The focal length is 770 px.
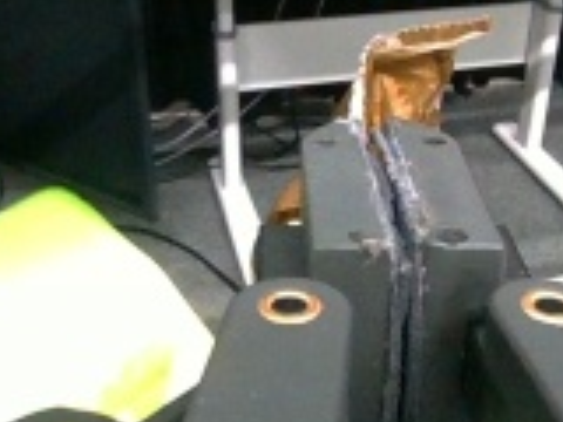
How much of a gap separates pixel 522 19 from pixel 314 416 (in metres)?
1.752

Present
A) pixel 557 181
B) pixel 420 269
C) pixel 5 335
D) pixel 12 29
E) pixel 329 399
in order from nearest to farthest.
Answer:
pixel 329 399 → pixel 420 269 → pixel 5 335 → pixel 12 29 → pixel 557 181

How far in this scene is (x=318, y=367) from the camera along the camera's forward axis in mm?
64

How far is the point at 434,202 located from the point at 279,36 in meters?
1.524

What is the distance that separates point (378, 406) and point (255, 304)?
0.024 metres

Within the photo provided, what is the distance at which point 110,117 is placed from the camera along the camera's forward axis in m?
1.378

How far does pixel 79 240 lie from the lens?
0.625 feet

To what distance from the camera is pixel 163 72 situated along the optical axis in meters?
1.952

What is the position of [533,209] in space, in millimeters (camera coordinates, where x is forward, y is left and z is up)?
(1651, -548, 6)

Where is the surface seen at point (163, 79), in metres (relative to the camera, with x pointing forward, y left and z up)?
(1.964, 0.303, 0.344)

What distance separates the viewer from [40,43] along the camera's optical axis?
140.1 cm

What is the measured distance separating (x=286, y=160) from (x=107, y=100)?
23.02 inches

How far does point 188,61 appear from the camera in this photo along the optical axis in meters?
1.942

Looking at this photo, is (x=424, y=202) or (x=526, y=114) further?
(x=526, y=114)

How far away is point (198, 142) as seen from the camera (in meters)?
1.832

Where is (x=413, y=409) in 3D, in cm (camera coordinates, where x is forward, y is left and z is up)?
(8.7, -1.5, -2.2)

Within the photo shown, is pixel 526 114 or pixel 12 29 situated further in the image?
pixel 526 114

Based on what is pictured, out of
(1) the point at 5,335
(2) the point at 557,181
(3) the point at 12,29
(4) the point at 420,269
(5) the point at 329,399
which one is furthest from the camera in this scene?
(2) the point at 557,181

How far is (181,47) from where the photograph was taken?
1.920 m

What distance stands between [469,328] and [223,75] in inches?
58.46

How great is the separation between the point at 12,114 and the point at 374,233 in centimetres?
159.1

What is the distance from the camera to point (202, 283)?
1457 millimetres
